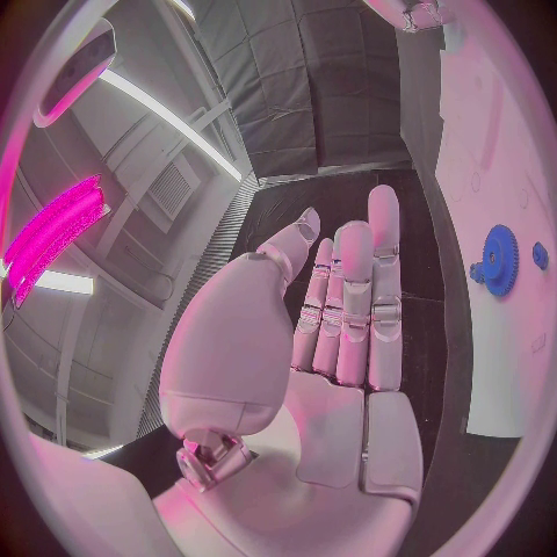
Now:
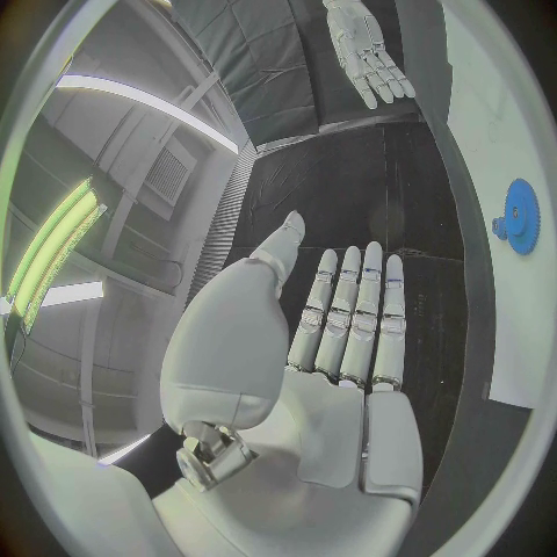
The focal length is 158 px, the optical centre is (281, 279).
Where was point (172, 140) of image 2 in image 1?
[179, 157]
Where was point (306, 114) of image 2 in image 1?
[308, 154]
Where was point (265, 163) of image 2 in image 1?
[265, 195]
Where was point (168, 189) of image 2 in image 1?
[170, 203]
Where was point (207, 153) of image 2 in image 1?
[211, 176]
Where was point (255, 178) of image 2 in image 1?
[254, 208]
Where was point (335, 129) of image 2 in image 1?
[333, 172]
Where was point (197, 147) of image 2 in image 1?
[202, 169]
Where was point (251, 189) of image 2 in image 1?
[249, 219]
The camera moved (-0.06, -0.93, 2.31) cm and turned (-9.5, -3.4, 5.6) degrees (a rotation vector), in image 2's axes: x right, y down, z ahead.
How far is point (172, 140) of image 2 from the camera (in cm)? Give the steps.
Match in image 1: (179, 157)
Lens distortion: too large to triangulate
Depth by eye ~ 128.8 cm
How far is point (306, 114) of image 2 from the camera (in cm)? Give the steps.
Match in image 1: (308, 154)
Lens distortion: too large to triangulate
Depth by eye ~ 83.2 cm
